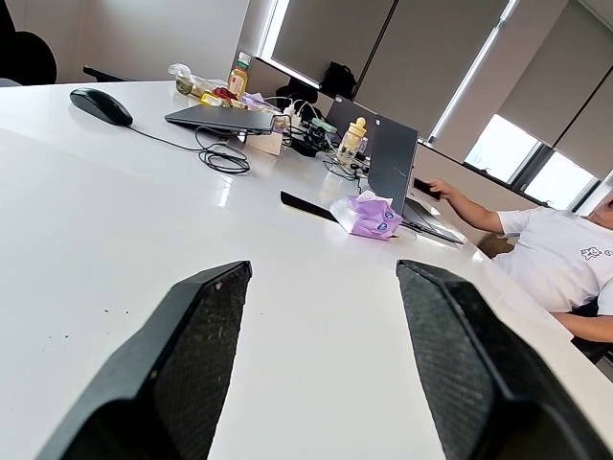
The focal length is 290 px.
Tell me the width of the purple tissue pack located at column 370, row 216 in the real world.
9.4 cm wide.

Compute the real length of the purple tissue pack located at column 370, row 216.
It's about 15.1 cm long.

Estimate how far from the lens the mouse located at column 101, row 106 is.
That's 50.8 cm.

